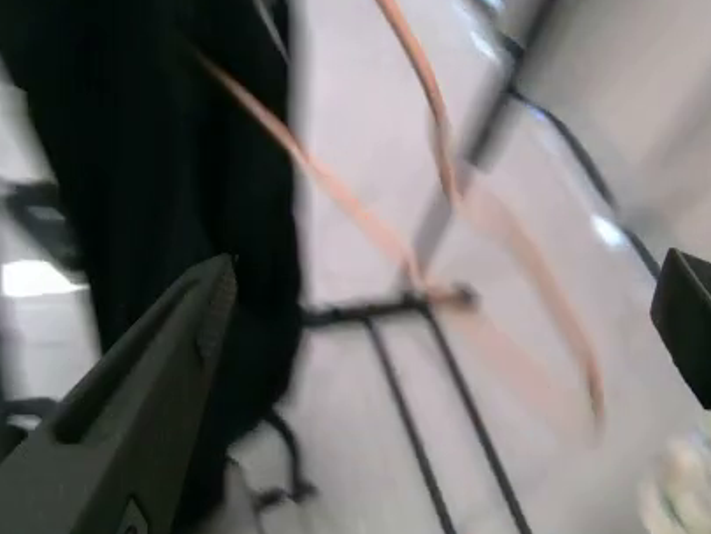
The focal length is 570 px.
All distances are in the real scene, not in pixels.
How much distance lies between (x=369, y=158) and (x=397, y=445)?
31.41 inches

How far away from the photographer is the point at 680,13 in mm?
1384

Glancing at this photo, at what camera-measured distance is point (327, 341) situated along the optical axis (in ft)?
3.929

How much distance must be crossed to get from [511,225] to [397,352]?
55.6 cm

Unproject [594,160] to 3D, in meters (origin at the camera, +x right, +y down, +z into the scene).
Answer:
(0.748, -0.333, 1.721)

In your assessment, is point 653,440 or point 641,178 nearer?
point 653,440

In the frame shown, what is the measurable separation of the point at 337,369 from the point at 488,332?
0.380m

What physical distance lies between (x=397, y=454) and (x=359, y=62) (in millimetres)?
1243

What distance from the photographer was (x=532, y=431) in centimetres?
117.3

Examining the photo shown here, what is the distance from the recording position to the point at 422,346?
4.053ft

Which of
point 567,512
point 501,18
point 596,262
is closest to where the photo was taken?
point 567,512

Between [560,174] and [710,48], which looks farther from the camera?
[560,174]

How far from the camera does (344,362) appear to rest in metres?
1.175

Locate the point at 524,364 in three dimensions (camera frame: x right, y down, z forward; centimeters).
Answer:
(39.0, 22.4, 127.3)

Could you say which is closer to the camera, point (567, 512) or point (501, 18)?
point (567, 512)

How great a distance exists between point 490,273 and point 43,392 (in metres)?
0.991

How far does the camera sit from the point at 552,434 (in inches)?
46.44

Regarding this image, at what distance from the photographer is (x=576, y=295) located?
144.0 cm

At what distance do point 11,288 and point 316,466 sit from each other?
663 millimetres

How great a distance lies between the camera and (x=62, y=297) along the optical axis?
112.2 centimetres

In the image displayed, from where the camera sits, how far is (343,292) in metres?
1.284

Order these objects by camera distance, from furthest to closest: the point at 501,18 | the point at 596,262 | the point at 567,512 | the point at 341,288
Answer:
the point at 501,18
the point at 596,262
the point at 341,288
the point at 567,512

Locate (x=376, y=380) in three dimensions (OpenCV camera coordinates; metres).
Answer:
(0.046, 0.233, 1.165)
